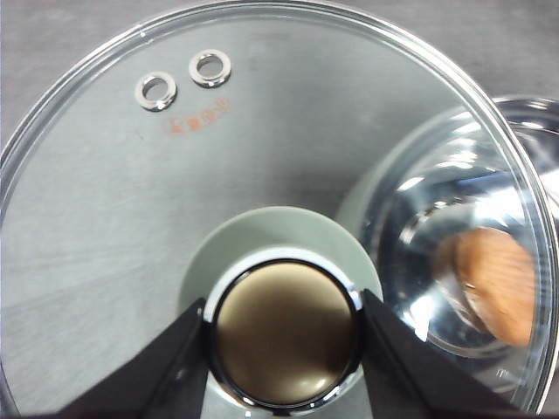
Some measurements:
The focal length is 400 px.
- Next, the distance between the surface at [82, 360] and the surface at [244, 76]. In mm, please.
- 324 mm.
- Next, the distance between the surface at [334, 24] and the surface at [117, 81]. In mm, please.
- 282 mm.
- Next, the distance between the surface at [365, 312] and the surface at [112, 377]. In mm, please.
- 66 mm.
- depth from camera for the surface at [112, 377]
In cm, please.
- 7.9 cm.
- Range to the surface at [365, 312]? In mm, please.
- 112 mm.
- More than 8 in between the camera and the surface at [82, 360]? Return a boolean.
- True
